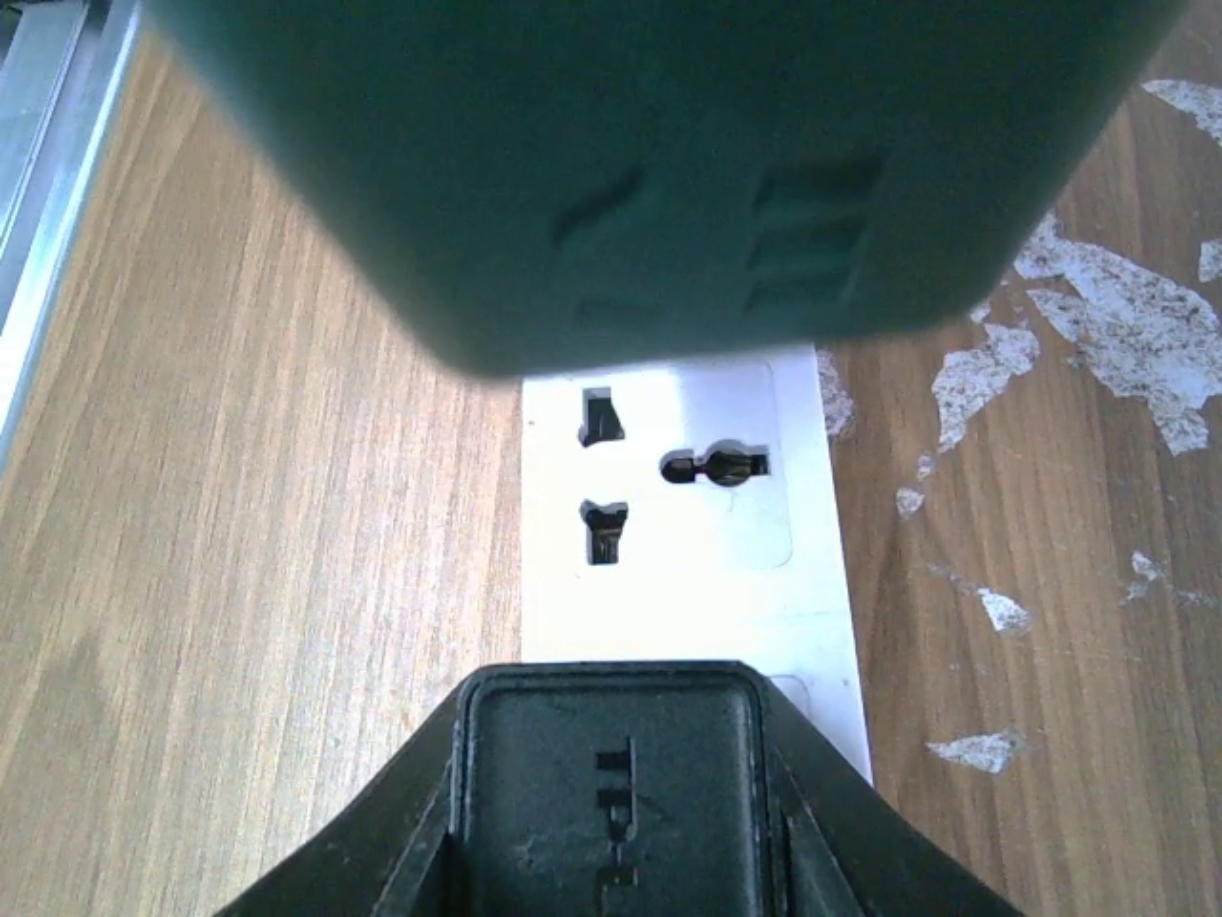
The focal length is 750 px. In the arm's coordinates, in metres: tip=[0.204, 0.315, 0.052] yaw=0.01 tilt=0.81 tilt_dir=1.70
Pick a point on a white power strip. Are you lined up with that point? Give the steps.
White power strip: at (646, 564)
Spot straight below the gripper: (617, 718)
Offset right in the image ≈ 0.003 m
Offset up in the image ≈ 0.022 m
Image right, in the arm's axes = (cos(yaw), sin(yaw)) = (cos(0.01), sin(0.01)) = (1.000, 0.010)
Image up, in the arm's axes = (-sin(yaw), cos(yaw)) = (-0.010, 1.000)
Move = offset right * image right + offset up * image up = 0.003 * (1.000, 0.010) + 0.022 * (-0.010, 1.000) = (0.003, 0.022) m
Goal = tip + move = (0.204, 0.315) + (0.003, 0.022) = (0.207, 0.337) m
Distance to move = sqrt(0.003^2 + 0.022^2) = 0.022 m
Lined up (within 0.02 m)? 0.022 >= 0.02, so no
